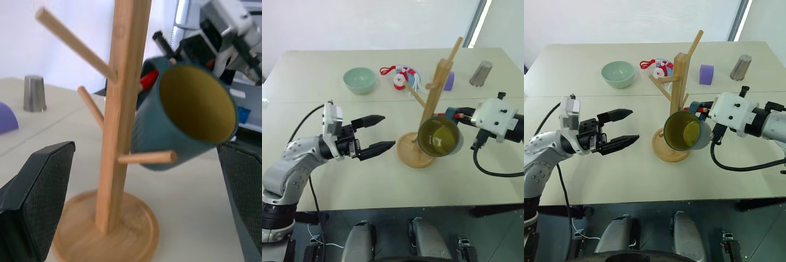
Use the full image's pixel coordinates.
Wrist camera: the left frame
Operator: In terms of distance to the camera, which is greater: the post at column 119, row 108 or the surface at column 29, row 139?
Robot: The surface at column 29, row 139, it's more distant.
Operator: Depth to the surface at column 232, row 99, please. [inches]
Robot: Around 8.1in.
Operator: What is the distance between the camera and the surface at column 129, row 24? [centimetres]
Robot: Roughly 16.4cm.
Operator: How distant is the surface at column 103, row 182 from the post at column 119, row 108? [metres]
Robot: ~0.085m
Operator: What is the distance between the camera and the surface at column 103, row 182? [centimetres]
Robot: Close to 22.7cm.
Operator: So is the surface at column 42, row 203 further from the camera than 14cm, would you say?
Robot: no
